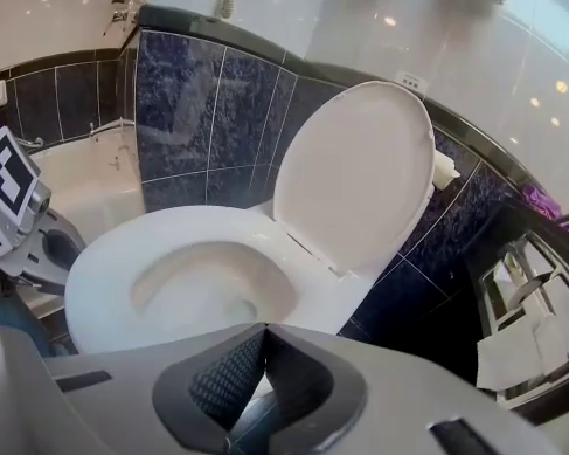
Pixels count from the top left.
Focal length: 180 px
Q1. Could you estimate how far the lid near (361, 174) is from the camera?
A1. 38.7 centimeters

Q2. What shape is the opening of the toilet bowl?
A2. The opening of the toilet bowl is oval.

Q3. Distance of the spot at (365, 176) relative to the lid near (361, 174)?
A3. 0.9 centimeters

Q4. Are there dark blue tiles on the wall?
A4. Yes, there are.

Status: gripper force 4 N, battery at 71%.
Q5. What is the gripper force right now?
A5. It is 4 N.

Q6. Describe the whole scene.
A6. This is a bathroom with an open white toilet in the middle, in front of dark blue tiled walls. A bathtub is on the left, and a bin with pale papers in it is on the right. Part of a grey gripper fills the bottom of the view.

